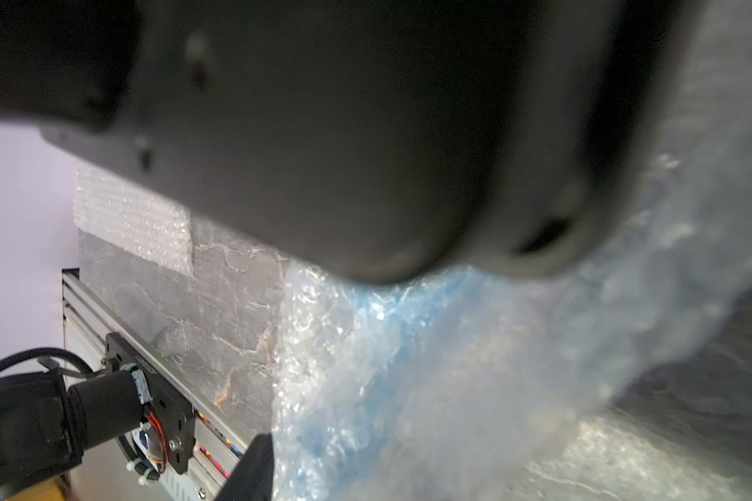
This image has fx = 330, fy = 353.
gap fingertips the bubble wrap at (125, 214) ... 0.369 m
